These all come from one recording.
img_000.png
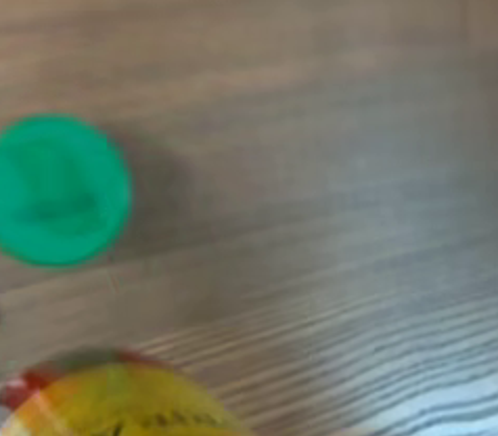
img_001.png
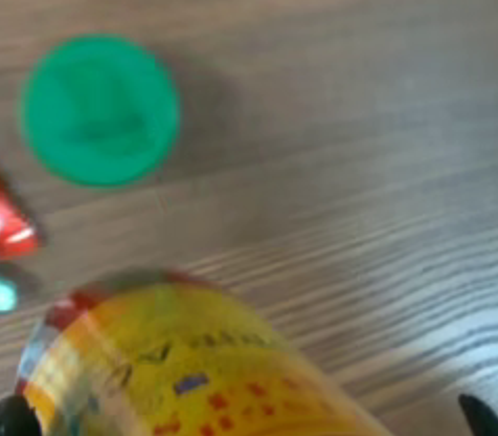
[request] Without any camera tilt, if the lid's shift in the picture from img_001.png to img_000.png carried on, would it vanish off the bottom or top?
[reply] bottom
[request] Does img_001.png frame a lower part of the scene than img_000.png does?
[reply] yes
